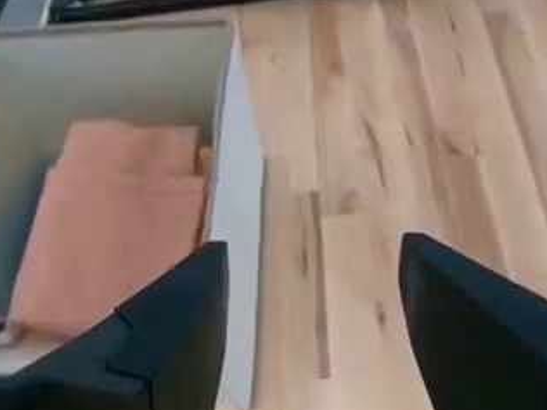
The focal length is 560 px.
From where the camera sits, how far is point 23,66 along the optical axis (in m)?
0.509

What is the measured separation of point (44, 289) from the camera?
412mm

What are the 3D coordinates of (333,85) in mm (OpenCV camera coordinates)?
(72, -145, 673)

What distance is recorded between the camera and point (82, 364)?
6.1 cm

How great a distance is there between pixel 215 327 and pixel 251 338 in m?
0.437

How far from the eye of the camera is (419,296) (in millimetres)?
96

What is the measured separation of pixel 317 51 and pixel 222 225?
370 mm

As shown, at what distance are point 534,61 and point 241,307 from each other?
45.6 cm

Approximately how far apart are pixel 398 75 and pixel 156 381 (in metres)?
0.654

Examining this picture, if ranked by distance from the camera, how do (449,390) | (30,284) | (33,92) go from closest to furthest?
(449,390), (30,284), (33,92)

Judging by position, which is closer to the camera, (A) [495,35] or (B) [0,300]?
(B) [0,300]

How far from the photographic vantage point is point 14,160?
0.584 meters

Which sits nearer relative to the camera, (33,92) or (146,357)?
(146,357)

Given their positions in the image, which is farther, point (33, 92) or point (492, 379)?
point (33, 92)

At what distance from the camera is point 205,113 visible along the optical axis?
55.4 centimetres

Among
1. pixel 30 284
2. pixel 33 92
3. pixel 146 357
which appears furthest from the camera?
pixel 33 92

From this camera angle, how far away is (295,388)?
19.92 inches

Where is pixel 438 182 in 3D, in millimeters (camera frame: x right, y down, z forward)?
(173, -24, 589)

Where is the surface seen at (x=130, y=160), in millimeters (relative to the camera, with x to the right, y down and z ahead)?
(-127, -40, 494)

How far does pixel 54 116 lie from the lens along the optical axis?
56.4cm

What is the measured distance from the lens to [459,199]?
57.7 cm

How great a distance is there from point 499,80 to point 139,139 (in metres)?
0.417

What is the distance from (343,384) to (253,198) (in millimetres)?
190
